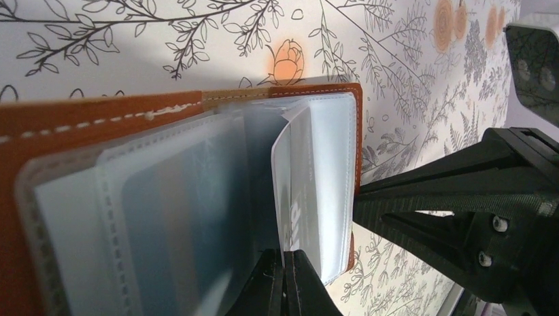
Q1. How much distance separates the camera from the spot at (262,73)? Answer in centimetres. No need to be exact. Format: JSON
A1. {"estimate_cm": 11}

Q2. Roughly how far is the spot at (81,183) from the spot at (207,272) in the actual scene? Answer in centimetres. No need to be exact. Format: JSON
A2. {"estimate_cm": 5}

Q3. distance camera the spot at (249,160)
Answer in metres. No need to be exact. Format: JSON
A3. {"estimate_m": 0.10}

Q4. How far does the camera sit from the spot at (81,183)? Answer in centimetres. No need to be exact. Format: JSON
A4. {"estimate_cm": 6}

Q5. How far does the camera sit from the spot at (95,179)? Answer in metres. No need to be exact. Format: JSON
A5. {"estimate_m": 0.06}

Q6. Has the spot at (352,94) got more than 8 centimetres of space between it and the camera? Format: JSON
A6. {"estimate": true}

